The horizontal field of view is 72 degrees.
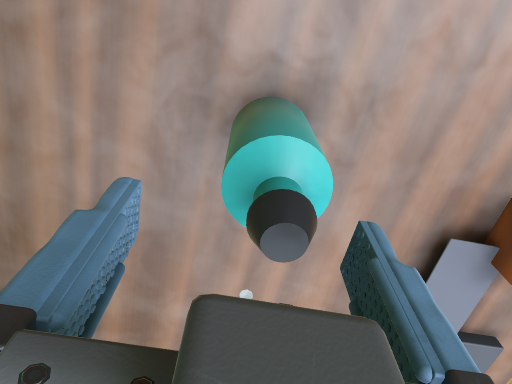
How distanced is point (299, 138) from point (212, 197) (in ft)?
0.447

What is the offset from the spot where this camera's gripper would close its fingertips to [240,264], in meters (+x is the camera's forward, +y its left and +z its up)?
(0.170, 0.011, -0.052)

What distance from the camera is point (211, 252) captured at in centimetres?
32.1

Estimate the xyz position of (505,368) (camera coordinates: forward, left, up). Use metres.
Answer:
(0.399, -0.284, -0.201)

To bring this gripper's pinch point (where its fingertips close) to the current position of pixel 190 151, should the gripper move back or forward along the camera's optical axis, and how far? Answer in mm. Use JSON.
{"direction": "forward", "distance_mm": 118}

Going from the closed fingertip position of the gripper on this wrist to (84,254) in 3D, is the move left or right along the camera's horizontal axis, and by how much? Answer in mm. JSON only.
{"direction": "left", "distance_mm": 46}

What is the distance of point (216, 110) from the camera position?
261 millimetres

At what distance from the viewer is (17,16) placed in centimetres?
23.1

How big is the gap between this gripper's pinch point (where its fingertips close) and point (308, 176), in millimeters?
42

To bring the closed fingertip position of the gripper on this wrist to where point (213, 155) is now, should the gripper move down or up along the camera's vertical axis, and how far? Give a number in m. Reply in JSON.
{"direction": "up", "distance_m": 0.044}

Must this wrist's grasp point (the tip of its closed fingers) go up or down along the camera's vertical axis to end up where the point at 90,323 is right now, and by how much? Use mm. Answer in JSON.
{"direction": "down", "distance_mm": 25}

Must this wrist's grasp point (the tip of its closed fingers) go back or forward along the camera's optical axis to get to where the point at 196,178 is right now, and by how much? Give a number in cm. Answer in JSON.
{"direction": "forward", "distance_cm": 12.9}

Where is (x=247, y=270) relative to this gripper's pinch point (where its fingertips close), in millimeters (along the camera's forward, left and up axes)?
(174, 4, -59)

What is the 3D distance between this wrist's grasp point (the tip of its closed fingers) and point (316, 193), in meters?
0.045

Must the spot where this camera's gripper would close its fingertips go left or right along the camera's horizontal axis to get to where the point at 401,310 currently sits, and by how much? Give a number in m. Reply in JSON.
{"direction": "right", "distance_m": 0.049}

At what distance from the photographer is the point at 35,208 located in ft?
0.979

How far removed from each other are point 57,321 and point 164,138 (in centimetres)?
20.3

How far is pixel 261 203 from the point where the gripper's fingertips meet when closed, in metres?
0.015

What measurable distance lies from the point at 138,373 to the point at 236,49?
0.221 meters

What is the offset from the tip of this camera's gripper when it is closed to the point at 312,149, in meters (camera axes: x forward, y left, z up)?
(0.019, -0.032, 0.037)
